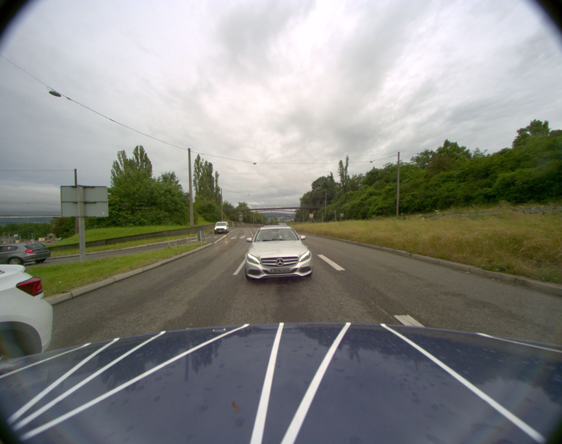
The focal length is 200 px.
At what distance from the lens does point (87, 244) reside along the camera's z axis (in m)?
18.3

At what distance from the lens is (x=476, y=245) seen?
6088mm

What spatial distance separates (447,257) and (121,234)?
2661 cm

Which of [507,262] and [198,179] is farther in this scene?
[198,179]

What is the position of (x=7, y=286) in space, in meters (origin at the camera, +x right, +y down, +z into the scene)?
(-2.75, 0.62, 1.97)

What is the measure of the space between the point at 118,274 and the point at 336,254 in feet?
28.3

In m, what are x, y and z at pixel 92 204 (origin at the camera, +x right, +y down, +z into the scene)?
(-9.16, -0.95, 9.54)

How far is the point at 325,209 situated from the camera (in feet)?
227

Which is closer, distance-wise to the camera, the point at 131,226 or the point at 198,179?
the point at 131,226

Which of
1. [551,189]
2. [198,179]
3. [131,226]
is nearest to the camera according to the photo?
[551,189]

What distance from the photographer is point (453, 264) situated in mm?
6204

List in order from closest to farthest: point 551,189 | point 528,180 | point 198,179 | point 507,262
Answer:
point 507,262 → point 551,189 → point 528,180 → point 198,179

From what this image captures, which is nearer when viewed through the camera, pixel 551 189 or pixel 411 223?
pixel 411 223

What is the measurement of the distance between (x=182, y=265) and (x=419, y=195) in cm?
3331

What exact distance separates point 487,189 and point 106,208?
3390 cm

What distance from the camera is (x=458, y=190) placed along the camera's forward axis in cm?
2506

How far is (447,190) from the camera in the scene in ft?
87.7

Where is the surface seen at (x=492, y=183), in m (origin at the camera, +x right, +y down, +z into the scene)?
(23.23, -4.43, 21.78)

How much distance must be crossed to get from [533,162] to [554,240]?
2399 centimetres

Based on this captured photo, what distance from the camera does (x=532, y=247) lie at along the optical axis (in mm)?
5041

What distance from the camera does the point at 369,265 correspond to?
7.10 m

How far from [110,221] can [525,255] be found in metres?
34.9

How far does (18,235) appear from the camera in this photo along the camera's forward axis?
7032 cm
